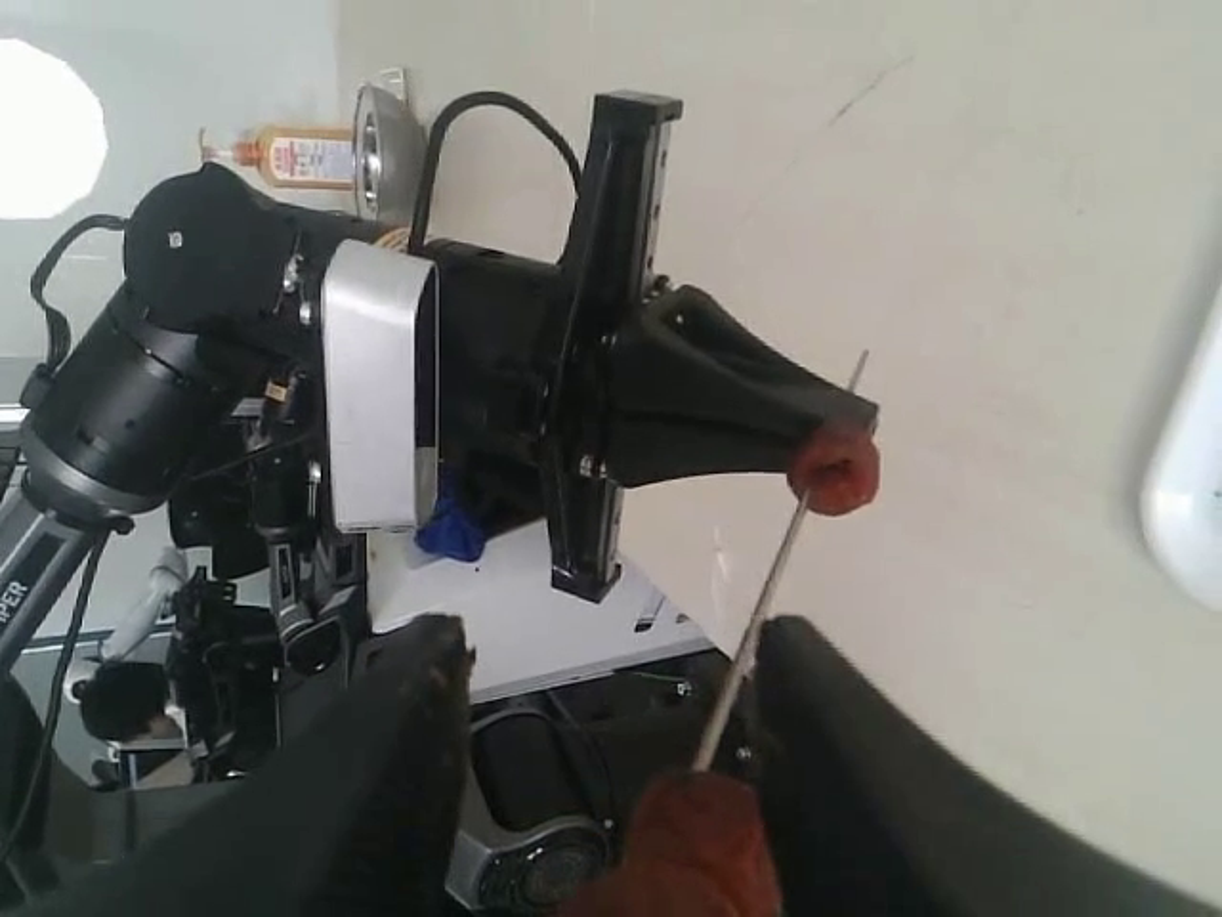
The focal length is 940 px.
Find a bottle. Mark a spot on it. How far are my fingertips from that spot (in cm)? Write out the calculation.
Where the fingertips would meet: at (603, 672), depth ≈ 12.0 cm
Bottle: at (294, 157), depth ≈ 144.5 cm
Forward = object depth - fingertip depth = 144.5 - 12.0 = 132.5 cm
Right of the fingertips ≈ -47.6 cm
Down from the fingertips ≈ -43.5 cm
Straight-line distance = √(forward² + right² + down²) = √(132.5² + (-47.6)² + (-43.5)²) = 147.4 cm
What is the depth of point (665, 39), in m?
0.669
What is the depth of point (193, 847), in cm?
6.9
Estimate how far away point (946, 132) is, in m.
0.433
